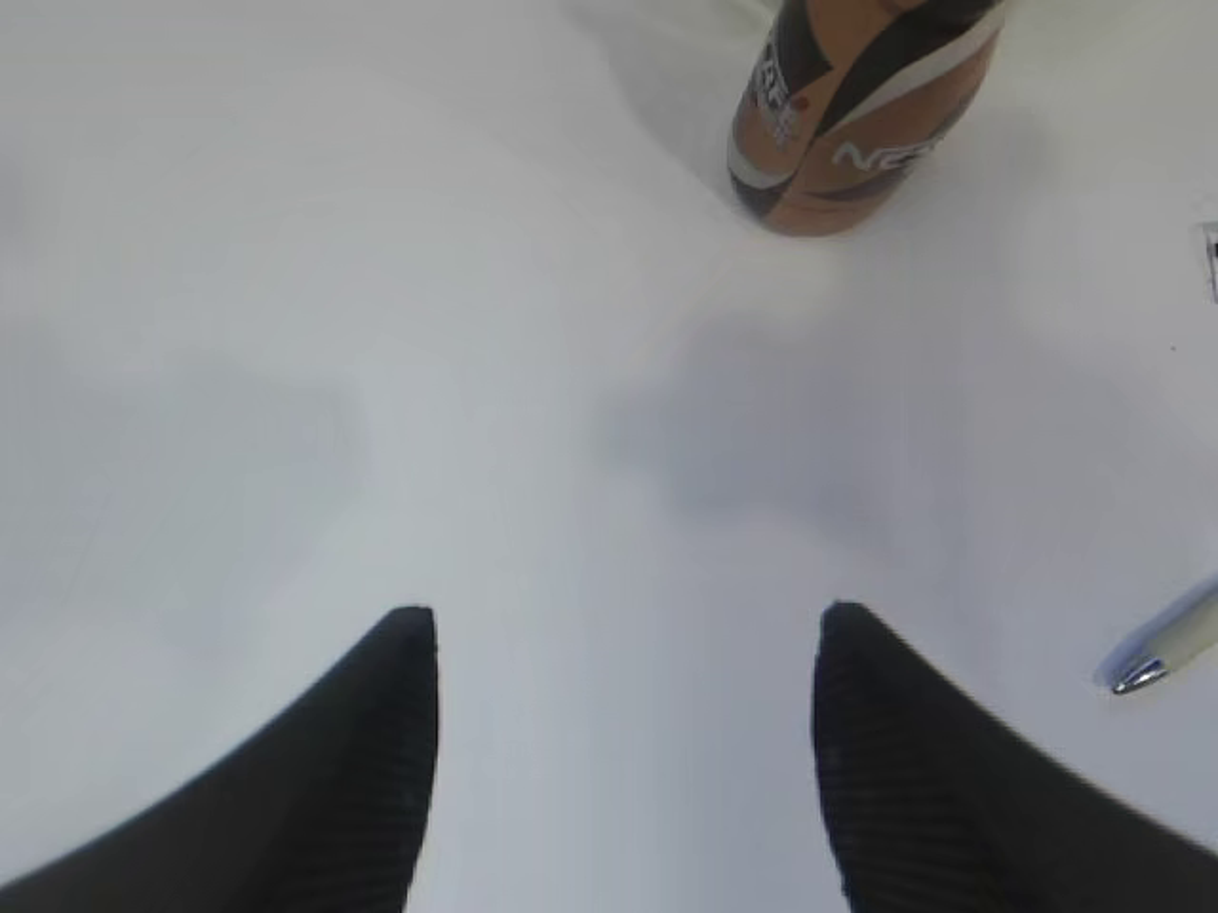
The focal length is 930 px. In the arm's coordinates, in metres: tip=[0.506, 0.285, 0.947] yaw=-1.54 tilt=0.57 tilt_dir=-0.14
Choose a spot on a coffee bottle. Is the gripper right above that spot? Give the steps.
Coffee bottle: pixel (861, 84)
Going straight down, the gripper lands at: (556, 635)
Error right in the image ≈ 0.068 m
Error up in the image ≈ 0.139 m
Image right, in the arm's axes = (cos(yaw), sin(yaw)) = (cos(-1.54), sin(-1.54)) = (0.031, -1.000)
Image up, in the arm's axes = (-sin(yaw), cos(yaw)) = (1.000, 0.031)
Move = error right × image right + error up × image up = 0.068 × (0.031, -1.000) + 0.139 × (1.000, 0.031) = (0.141, -0.064) m
Target = tip + move = (0.506, 0.285) + (0.141, -0.064) = (0.647, 0.221) m
Length of the move = √(0.141² + (-0.064)²) = 0.155 m
Lined up (within 0.02 m)? 0.155 ≥ 0.02, so no
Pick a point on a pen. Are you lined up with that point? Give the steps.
Pen: pixel (1152, 657)
Going straight down, the gripper lands at: (556, 635)
Error right in the image ≈ 0.188 m
Error up in the image ≈ -0.004 m
Image right, in the arm's axes = (cos(yaw), sin(yaw)) = (cos(-1.54), sin(-1.54)) = (0.031, -1.000)
Image up, in the arm's axes = (-sin(yaw), cos(yaw)) = (1.000, 0.031)
Move = error right × image right + error up × image up = 0.188 × (0.031, -1.000) + (-0.004) × (1.000, 0.031) = (0.002, -0.188) m
Target = tip + move = (0.506, 0.285) + (0.002, -0.188) = (0.508, 0.097) m
Length of the move = √(0.002² + (-0.188)²) = 0.188 m
Lined up (within 0.02 m)? 0.188 ≥ 0.02, so no
